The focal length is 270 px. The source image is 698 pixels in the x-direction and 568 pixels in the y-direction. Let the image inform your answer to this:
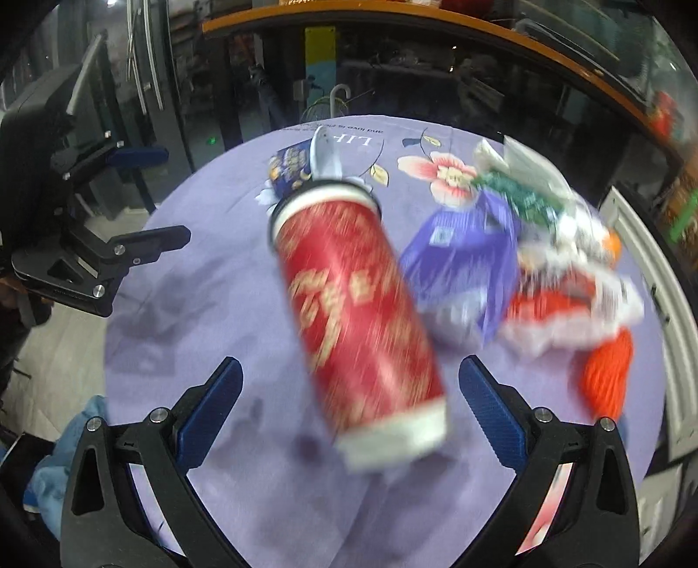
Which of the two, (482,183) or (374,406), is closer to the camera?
(374,406)

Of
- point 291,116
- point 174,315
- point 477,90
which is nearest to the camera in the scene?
point 174,315

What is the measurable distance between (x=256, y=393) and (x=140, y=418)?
11.2cm

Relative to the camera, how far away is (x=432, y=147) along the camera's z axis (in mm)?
433

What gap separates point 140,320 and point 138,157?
15.3 cm

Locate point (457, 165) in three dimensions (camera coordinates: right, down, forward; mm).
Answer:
(182, -199, 396)

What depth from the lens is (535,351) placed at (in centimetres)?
17.7

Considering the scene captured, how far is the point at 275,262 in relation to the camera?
25.2 centimetres

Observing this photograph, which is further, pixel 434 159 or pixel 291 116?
pixel 291 116

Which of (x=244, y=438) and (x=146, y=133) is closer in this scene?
(x=244, y=438)

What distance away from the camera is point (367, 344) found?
131 millimetres

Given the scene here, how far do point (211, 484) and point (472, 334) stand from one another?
0.687 ft

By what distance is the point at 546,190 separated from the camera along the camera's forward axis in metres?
0.215

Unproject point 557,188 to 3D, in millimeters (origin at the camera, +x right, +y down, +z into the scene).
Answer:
(216, -99, 204)

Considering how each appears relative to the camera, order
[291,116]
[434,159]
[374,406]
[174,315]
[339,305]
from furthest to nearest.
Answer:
[291,116] > [434,159] > [174,315] > [339,305] > [374,406]

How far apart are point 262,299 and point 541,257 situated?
262 millimetres

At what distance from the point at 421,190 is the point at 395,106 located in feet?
3.531

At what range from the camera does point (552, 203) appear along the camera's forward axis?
0.696 feet

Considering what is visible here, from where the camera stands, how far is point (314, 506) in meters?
0.128

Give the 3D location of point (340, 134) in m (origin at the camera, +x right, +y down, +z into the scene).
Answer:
(-0.016, -0.278, 0.448)

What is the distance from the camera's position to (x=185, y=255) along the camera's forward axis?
25.6 centimetres

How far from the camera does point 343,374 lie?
129 millimetres

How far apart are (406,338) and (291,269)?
0.263 feet
